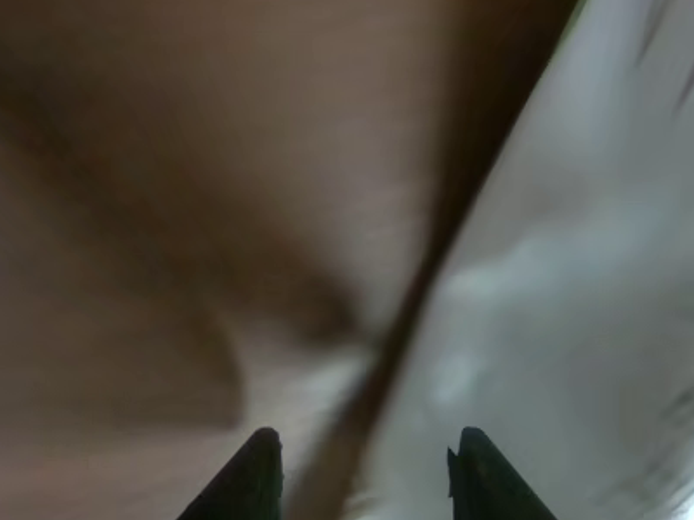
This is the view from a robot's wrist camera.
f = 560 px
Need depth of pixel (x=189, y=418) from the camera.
Approximately 0.10 m.
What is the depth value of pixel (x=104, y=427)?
Approximately 0.09 m.
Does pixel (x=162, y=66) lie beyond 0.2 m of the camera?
No.
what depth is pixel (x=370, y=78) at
Approximately 0.09 m.
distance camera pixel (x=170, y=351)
Approximately 0.09 m.
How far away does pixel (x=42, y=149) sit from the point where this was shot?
Approximately 0.08 m.
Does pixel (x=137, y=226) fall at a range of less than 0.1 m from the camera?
Yes.
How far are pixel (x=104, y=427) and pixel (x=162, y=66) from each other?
Approximately 0.06 m.
